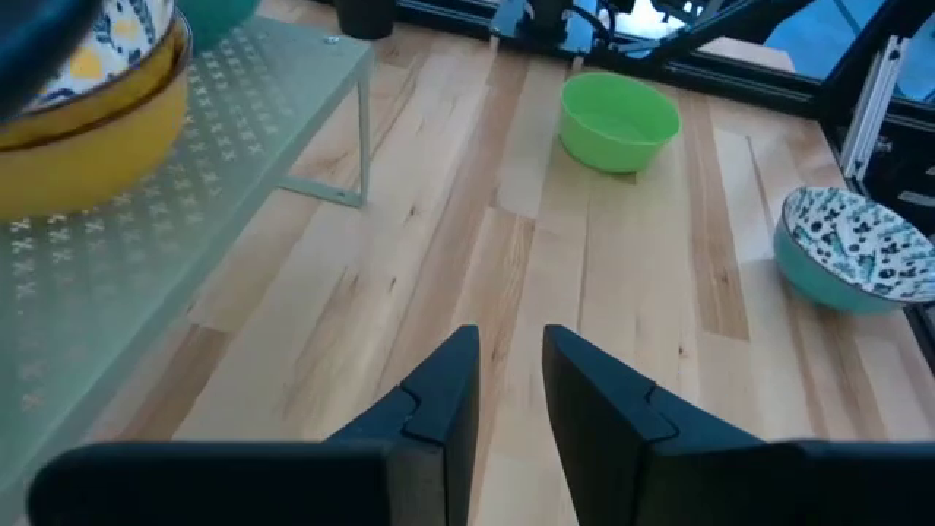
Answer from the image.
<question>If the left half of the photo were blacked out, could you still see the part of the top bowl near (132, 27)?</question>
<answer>no</answer>
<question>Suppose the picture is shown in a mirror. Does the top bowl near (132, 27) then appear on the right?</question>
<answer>yes</answer>
